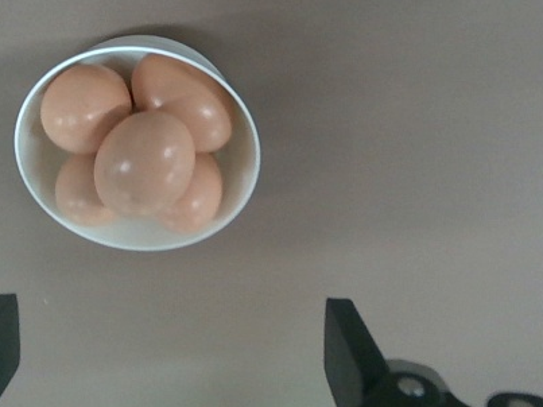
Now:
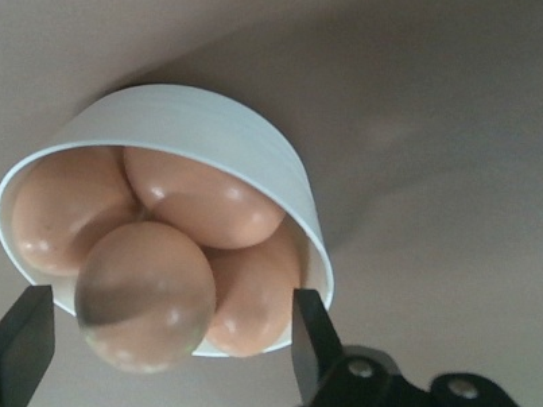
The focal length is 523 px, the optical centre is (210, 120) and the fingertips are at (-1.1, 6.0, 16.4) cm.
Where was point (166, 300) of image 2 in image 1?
[169, 163]
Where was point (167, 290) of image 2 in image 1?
[171, 155]
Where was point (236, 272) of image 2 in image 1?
[198, 166]
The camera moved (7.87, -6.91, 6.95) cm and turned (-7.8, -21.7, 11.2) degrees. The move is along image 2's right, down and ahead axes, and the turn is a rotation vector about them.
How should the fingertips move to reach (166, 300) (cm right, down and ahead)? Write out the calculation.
In image 1: (169, 163)
Lens distortion: small
Without the rotation = (169, 163) rotated by (7.8, 21.7, -11.2) degrees = (373, 79)
Shift in y = 79 - 300 = -221 px
Pixels from centre = 79 - 120 = -41 px
Depth = (focal length × move down - pixels from centre × move ahead) / shift = (523 × (-6.91) - (-41) × 6.95) / (-221) = (-3613.93 - (-284.95)) / (-221) = -3328.98 / (-221) = 15.1 cm
Right of the camera = (x - centre x) × depth / focal length = (166 - 210) × 15.1 / 523 = -1.3 cm
Down from the camera = (y - centre y) × depth / focal length = (300 - 120) × 15.1 / 523 = 5.2 cm
Offset = (right, down, depth) - fingertips = (-1.3, 5.2, 15.1) - (-1.1, 6.0, 16.4) = (-0.2, -0.8, -1.3) cm
Is that point where the fingertips would close? yes
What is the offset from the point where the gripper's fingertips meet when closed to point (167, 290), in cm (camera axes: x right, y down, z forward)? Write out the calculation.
In image 1: (171, 155)
Lens distortion: small
Without the rotation = (171, 155) rotated by (7.8, 21.7, -11.2) degrees = (374, 70)
Shift in y = 70 - 290 = -220 px
Pixels from centre = 70 - 120 = -50 px
Depth = (focal length × move down - pixels from centre × move ahead) / shift = (523 × (-6.91) - (-50) × 6.95) / (-220) = (-3613.93 - (-347.5)) / (-220) = -3266.43 / (-220) = 14.8 cm
Right of the camera = (x - centre x) × depth / focal length = (167 - 210) × 14.8 / 523 = -1.2 cm
Down from the camera = (y - centre y) × depth / focal length = (290 - 120) × 14.8 / 523 = 4.8 cm
Offset = (right, down, depth) - fingertips = (-1.2, 4.8, 14.8) - (-1.1, 6.0, 16.4) = (-0.1, -1.2, -1.6) cm
Is that point where the fingertips would close? maybe
